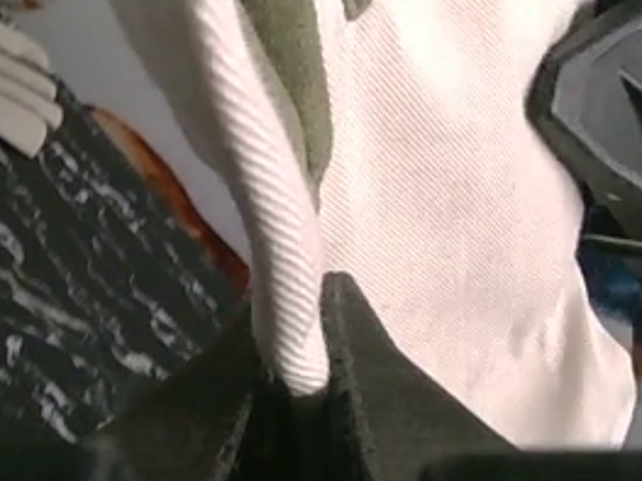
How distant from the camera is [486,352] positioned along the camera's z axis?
18.6 centimetres

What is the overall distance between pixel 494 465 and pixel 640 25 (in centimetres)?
18.7

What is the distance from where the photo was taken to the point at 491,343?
18.5 centimetres

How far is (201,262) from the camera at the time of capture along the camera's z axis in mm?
813

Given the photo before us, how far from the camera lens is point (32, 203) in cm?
68.1

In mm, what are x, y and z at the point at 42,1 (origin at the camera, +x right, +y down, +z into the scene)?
(-267, -229, 899)

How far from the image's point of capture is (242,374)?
10.0 cm

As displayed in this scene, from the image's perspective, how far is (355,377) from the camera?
0.324 ft

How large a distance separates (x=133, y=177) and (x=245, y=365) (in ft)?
2.392

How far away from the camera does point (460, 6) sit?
155 millimetres

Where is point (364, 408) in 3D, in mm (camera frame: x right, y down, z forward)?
(4, 15, 90)

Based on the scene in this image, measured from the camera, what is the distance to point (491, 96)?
168mm

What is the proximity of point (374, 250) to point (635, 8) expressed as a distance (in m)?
0.092

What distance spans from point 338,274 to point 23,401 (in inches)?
18.09

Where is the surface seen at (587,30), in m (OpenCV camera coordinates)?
(0.054, -0.042, 0.191)

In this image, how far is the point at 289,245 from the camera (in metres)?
0.098
